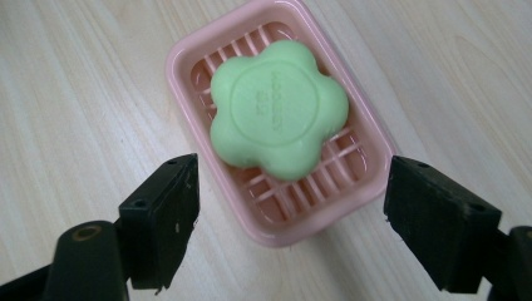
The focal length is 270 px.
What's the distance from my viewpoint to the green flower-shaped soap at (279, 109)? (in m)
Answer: Approximately 0.119 metres.
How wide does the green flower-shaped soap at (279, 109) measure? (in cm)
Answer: Approximately 6.2 centimetres.
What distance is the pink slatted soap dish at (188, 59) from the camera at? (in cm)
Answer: Approximately 15.0 centimetres.
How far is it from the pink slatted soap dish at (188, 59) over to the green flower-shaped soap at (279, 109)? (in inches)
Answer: Approximately 2.6 inches.
